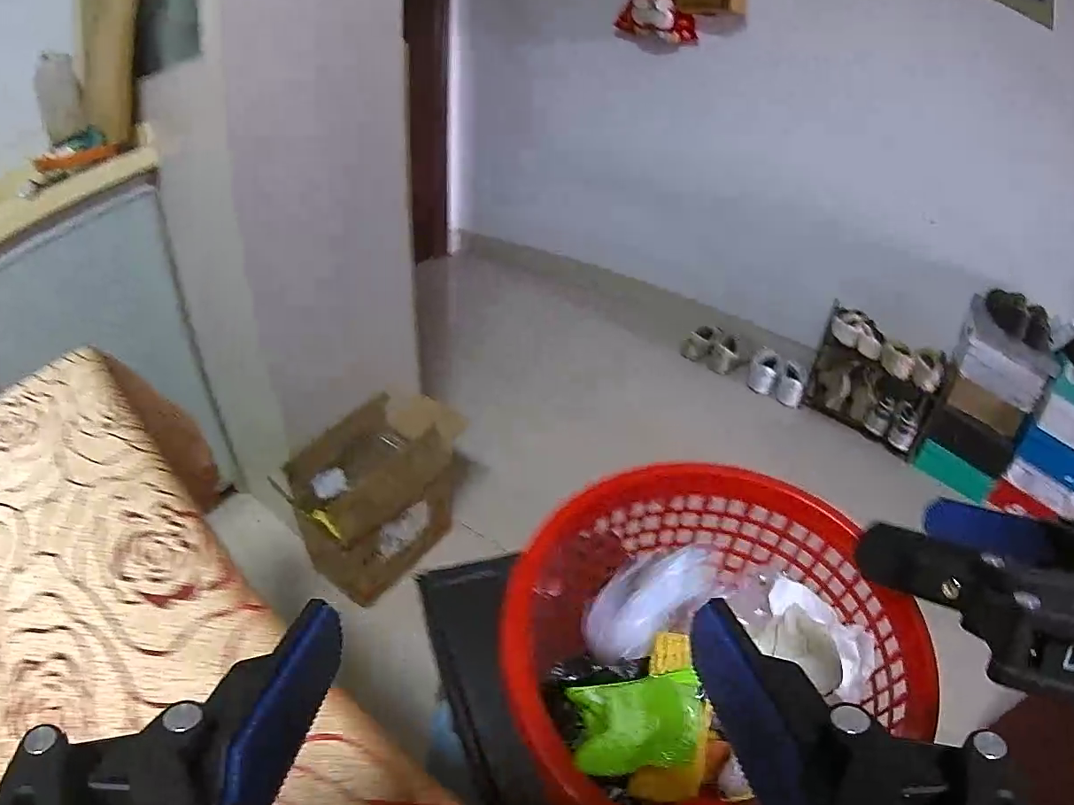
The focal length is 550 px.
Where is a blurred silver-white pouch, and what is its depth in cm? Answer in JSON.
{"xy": [636, 607], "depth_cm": 26.2}
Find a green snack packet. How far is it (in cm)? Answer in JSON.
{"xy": [636, 722], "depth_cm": 18.5}
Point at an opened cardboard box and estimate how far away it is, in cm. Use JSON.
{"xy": [371, 491], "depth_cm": 86.0}
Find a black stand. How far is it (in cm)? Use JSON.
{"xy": [478, 678], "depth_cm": 36.4}
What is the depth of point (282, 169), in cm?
59.5
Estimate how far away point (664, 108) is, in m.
1.401
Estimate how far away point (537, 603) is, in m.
0.221
